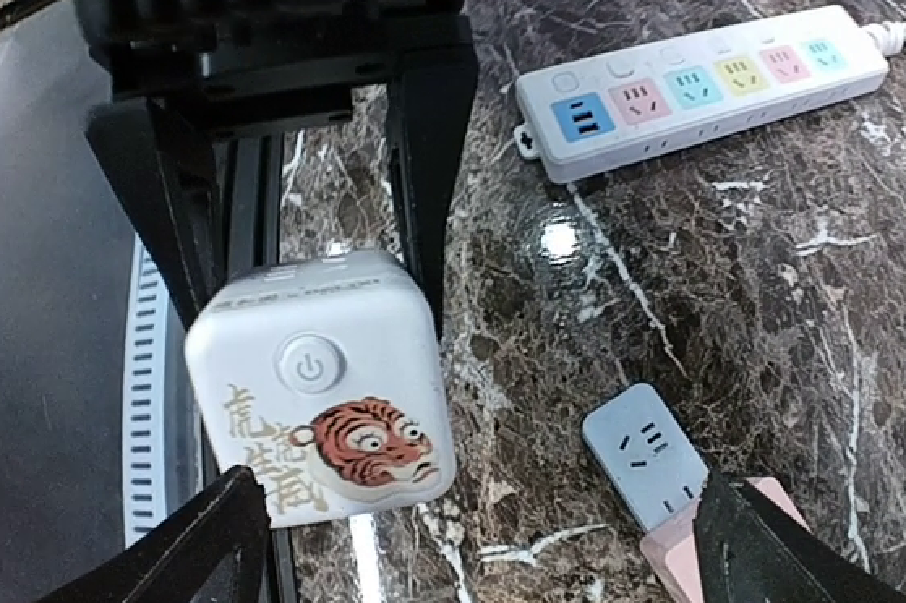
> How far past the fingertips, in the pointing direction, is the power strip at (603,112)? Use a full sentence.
The remaining forward travel before the fingers are even with the power strip at (603,112) is 28.7 cm.
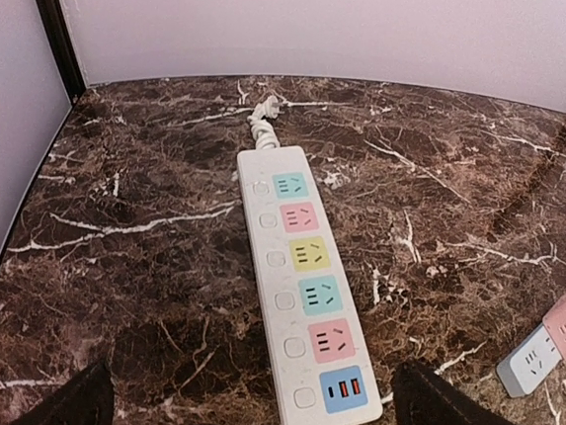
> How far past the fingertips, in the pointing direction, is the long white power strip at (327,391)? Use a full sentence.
The remaining forward travel before the fingers are even with the long white power strip at (327,391) is 8.9 cm.
